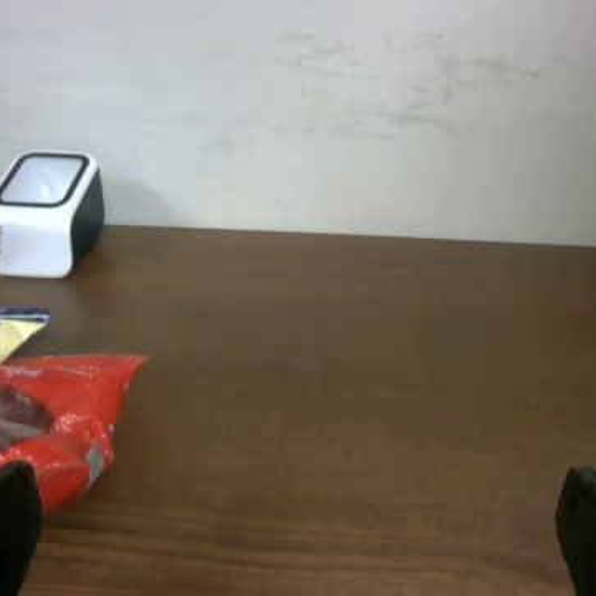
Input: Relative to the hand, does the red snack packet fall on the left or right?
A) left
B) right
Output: A
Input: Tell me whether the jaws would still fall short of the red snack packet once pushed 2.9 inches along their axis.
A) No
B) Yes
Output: B
